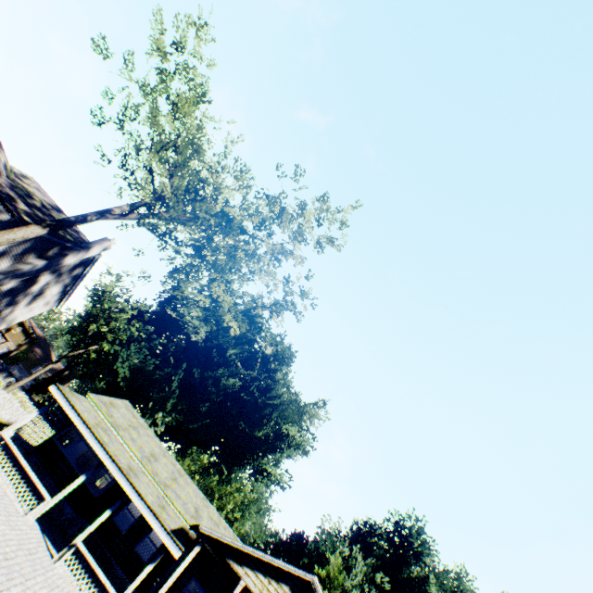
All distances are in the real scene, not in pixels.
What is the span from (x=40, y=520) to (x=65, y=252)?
17865 millimetres

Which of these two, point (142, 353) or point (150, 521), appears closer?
point (150, 521)

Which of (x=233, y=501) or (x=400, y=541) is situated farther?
(x=233, y=501)

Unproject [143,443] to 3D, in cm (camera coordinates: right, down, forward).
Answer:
(-1044, 1000, 2019)

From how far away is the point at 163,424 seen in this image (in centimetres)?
4344

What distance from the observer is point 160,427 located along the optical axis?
43.0m

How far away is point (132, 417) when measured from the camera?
22.6 m

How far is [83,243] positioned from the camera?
24.9 m

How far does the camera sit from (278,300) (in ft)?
183

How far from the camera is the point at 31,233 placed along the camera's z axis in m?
13.0

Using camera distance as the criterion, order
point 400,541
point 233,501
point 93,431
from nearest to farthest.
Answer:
1. point 93,431
2. point 400,541
3. point 233,501

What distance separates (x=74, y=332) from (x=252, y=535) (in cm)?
6426

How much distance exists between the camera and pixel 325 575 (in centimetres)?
3397

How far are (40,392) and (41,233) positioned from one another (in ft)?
141

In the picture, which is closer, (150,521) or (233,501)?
(150,521)

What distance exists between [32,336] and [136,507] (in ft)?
188

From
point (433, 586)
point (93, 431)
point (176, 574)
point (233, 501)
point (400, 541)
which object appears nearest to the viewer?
point (176, 574)

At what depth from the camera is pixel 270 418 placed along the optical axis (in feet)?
159

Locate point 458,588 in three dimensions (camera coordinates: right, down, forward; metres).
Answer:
(23.43, 42.36, 42.97)

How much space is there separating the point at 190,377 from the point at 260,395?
11606mm

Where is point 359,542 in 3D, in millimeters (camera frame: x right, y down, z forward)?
(9780, 37906, 45688)

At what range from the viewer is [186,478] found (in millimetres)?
22469

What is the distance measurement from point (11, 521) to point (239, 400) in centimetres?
3863
